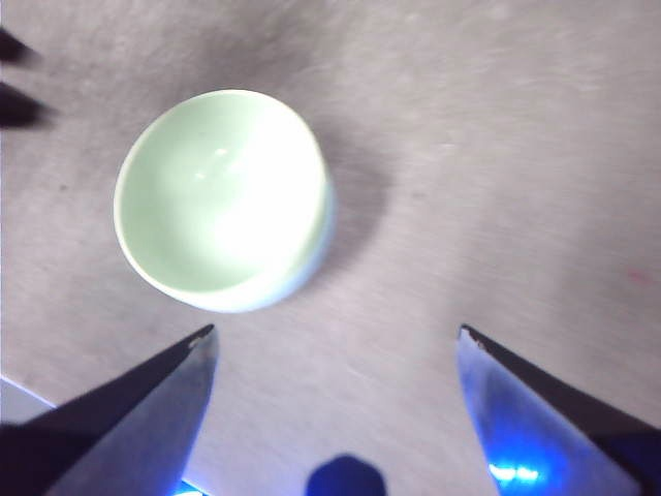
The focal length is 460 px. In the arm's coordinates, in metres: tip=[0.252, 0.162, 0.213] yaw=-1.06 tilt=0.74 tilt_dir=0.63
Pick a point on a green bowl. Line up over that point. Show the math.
Green bowl: pixel (223, 191)
Spot straight below the gripper: (367, 387)
Offset right in the image ~ -0.108 m
Offset up in the image ~ 0.144 m
Image right, in the arm's axes = (cos(yaw), sin(yaw)) = (cos(-1.06), sin(-1.06)) = (0.489, -0.872)
Image up, in the arm's axes = (-sin(yaw), cos(yaw)) = (0.872, 0.489)
Move = offset right * image right + offset up * image up = -0.108 * (0.489, -0.872) + 0.144 * (0.872, 0.489) = (0.073, 0.165) m
Target = tip + move = (0.252, 0.162) + (0.073, 0.165) = (0.325, 0.327) m
Distance to move = sqrt(0.073**2 + 0.165**2) = 0.180 m
Lined up to begin with (within 0.02 m)? 0.180 >= 0.02, so no
